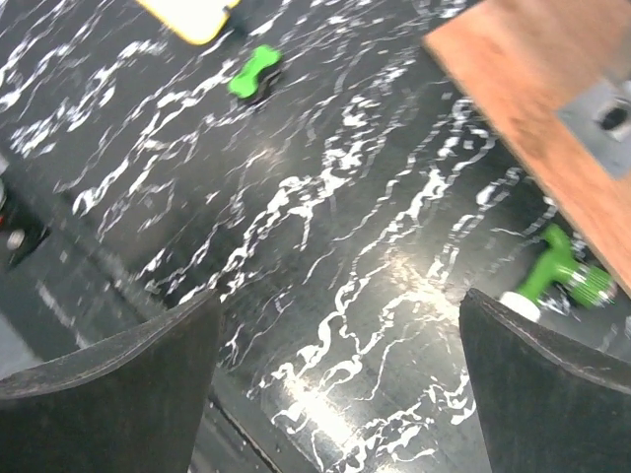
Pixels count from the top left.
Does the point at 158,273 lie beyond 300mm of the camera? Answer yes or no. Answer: Yes.
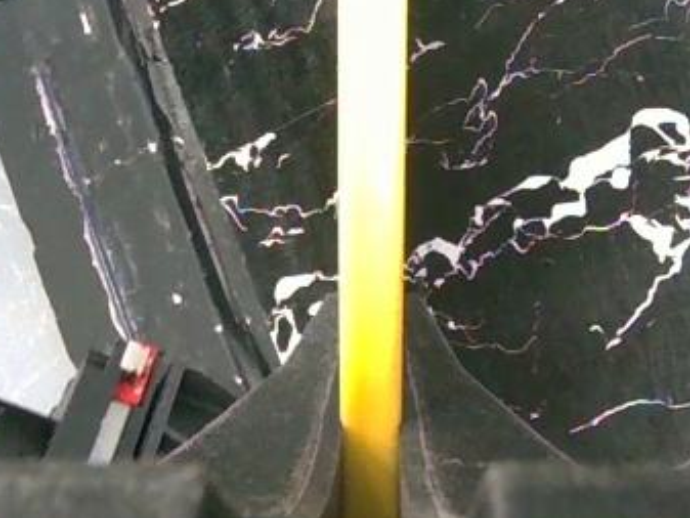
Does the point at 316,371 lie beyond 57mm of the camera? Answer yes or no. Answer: Yes.
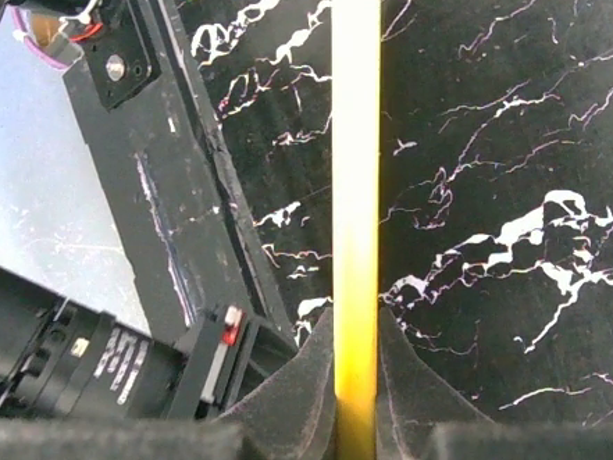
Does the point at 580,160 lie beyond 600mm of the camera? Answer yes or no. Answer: No.
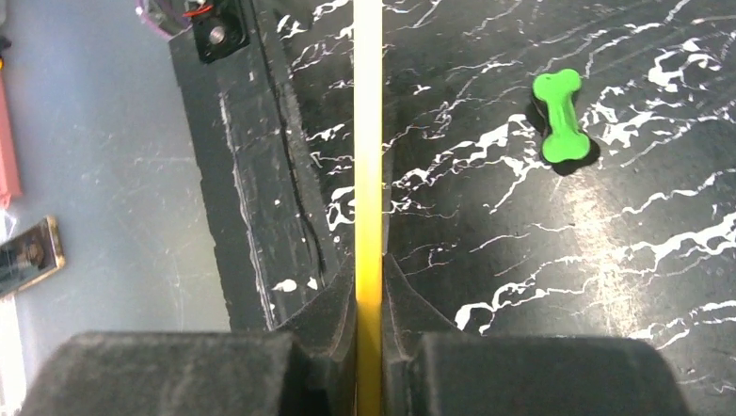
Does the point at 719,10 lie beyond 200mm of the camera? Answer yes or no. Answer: Yes.
